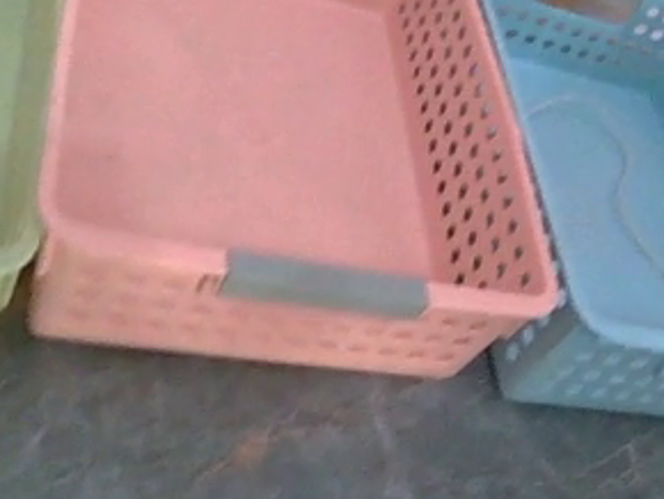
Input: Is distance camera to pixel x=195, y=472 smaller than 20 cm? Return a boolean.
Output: False
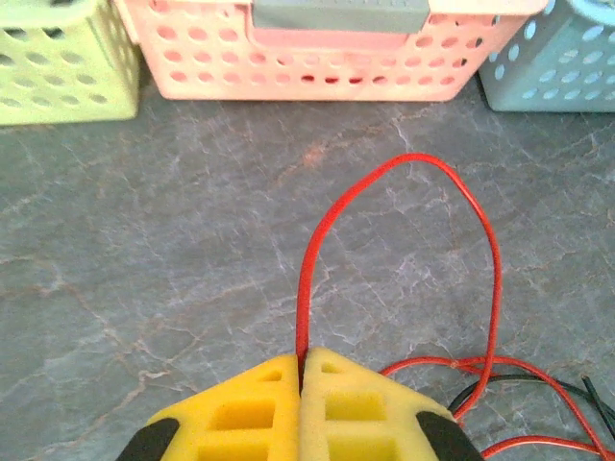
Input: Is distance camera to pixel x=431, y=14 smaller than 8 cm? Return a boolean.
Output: False
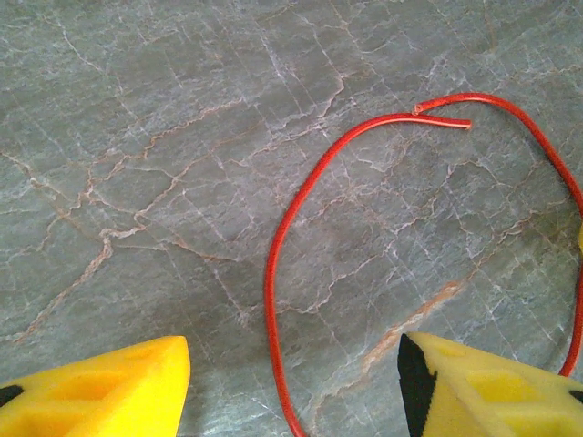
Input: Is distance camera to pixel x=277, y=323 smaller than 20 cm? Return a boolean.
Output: True
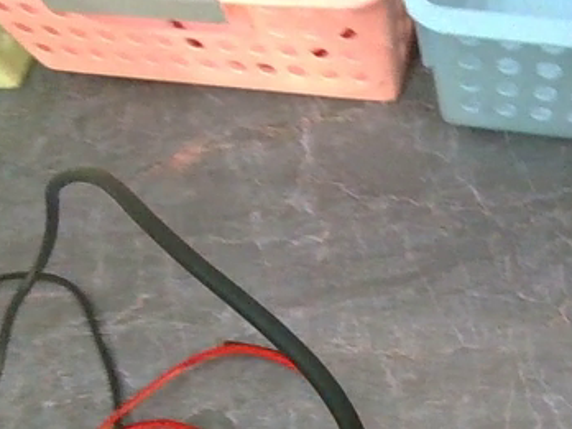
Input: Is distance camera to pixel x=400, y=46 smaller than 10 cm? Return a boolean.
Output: False
